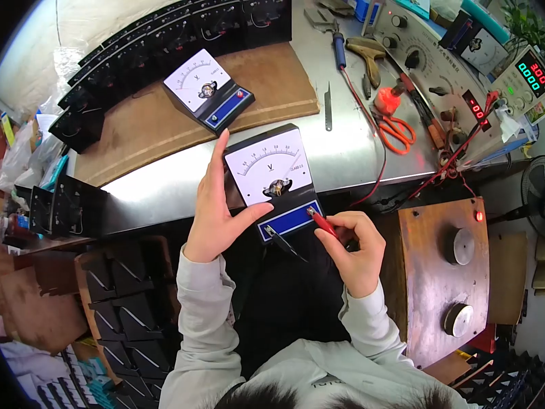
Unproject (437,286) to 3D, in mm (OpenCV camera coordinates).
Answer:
(400, 202, 362)

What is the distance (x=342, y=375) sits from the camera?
212mm

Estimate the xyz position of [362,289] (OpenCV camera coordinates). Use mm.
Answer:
(119, 114, 246)

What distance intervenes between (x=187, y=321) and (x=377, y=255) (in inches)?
11.31

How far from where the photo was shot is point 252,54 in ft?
1.233

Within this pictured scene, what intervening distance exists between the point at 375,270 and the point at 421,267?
25.2 centimetres

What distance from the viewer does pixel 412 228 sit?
392 millimetres

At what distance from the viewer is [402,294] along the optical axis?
1.241ft

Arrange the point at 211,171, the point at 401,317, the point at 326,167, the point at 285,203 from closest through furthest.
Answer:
the point at 211,171, the point at 285,203, the point at 326,167, the point at 401,317

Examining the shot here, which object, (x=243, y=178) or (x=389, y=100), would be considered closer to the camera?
(x=243, y=178)

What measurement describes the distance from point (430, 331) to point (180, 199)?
0.633m

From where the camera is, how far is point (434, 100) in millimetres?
298

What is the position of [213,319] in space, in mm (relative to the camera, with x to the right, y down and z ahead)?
(-92, 171, 272)

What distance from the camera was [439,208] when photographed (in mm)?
398

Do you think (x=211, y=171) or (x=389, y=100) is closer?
(x=211, y=171)

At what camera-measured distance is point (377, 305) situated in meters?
0.254

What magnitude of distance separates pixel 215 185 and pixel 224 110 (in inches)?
6.07

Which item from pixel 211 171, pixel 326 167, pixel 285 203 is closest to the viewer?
pixel 211 171

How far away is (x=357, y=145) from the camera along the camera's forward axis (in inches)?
12.50

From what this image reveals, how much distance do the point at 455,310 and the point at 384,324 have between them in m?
0.310

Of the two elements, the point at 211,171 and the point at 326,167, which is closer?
the point at 211,171

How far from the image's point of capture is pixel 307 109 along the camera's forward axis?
0.332 metres

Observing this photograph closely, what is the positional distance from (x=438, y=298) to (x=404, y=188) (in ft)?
1.037
